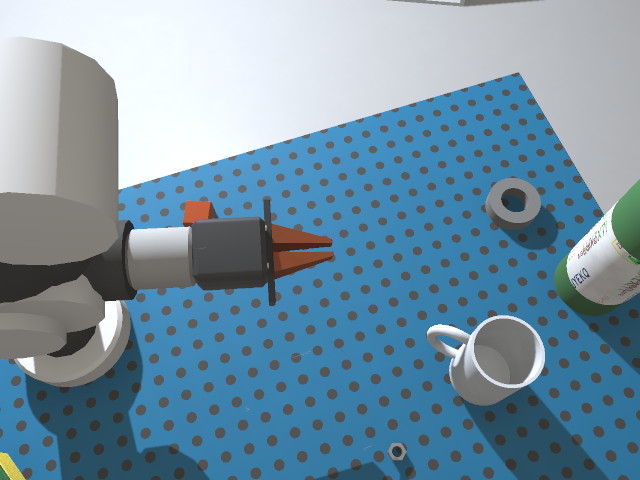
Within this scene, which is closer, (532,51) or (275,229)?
(275,229)

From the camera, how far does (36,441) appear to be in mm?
603

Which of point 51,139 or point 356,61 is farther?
point 356,61

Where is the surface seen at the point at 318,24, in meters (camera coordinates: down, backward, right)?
(-0.689, -1.860, -0.005)

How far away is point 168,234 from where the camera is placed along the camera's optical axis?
1.652ft

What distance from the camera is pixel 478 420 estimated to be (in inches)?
23.67

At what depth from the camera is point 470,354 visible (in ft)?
1.722

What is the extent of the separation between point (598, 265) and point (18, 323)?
519mm

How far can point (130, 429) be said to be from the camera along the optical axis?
606 mm

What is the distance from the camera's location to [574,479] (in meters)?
0.576

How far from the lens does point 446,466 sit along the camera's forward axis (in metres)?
0.584

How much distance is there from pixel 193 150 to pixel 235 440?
3.963 feet

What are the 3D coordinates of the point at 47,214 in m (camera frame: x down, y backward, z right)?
(-0.014, -0.308, -0.144)

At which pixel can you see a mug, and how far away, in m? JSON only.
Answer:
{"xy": [495, 354], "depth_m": 0.624}

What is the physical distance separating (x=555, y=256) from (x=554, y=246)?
13mm

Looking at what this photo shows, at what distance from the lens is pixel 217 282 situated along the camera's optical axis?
507 millimetres

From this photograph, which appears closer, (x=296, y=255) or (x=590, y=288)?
(x=296, y=255)

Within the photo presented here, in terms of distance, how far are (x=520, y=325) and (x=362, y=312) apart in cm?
17.8
